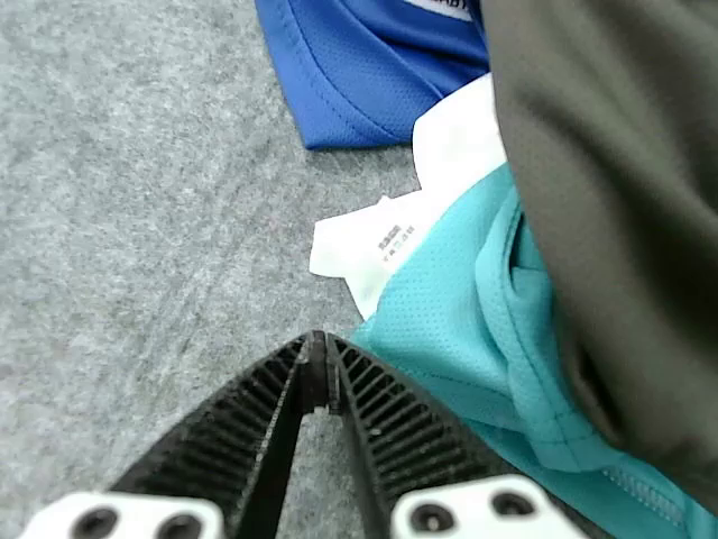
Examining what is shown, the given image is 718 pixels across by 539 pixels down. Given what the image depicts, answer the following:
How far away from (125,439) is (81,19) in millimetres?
136

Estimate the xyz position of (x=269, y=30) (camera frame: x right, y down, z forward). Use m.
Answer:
(-0.025, -0.076, 0.168)

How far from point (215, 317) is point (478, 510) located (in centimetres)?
9.7

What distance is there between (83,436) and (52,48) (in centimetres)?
12.4

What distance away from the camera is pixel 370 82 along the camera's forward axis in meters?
0.161

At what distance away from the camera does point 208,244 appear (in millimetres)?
153

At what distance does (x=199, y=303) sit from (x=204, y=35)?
0.296 ft

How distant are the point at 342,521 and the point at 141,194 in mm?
110

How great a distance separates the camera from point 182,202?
0.156 meters

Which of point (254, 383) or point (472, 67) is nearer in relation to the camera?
point (254, 383)

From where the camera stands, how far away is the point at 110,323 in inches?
5.81

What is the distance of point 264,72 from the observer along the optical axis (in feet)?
0.548

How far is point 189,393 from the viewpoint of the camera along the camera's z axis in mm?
143

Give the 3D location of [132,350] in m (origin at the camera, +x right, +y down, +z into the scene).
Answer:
(-0.060, 0.025, 0.146)

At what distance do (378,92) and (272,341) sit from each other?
0.273ft

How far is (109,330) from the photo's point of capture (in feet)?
0.482

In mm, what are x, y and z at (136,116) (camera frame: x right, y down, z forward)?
(-66, -47, 163)

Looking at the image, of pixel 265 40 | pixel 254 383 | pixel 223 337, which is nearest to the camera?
pixel 254 383

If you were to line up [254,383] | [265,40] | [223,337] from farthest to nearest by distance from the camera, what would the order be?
[265,40] → [223,337] → [254,383]

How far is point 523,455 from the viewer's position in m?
0.129

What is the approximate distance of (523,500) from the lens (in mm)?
71

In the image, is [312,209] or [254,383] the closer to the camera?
[254,383]
